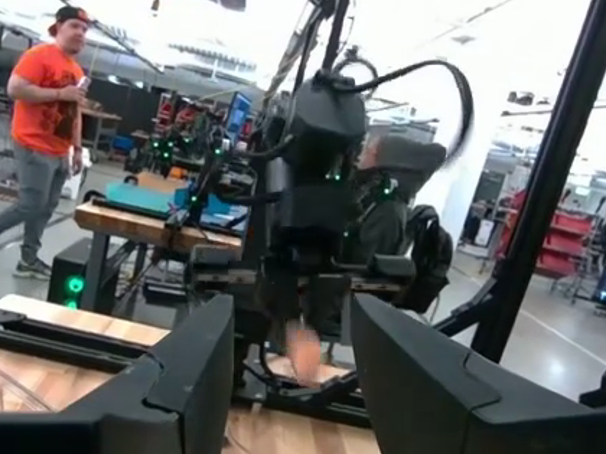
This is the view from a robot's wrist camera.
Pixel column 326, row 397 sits 27.7 inches from the camera.
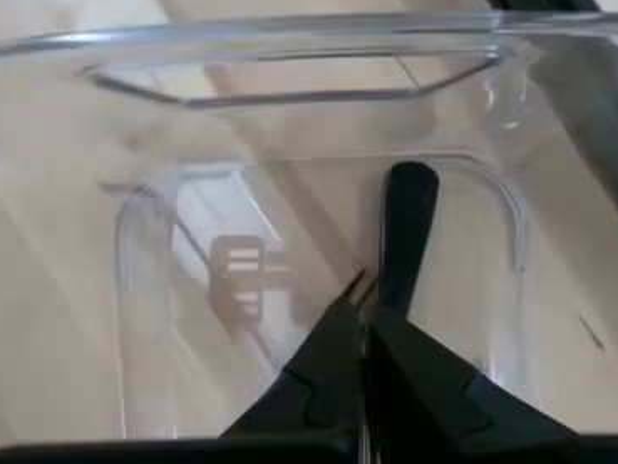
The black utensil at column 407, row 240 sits 7.2 inches from the camera.
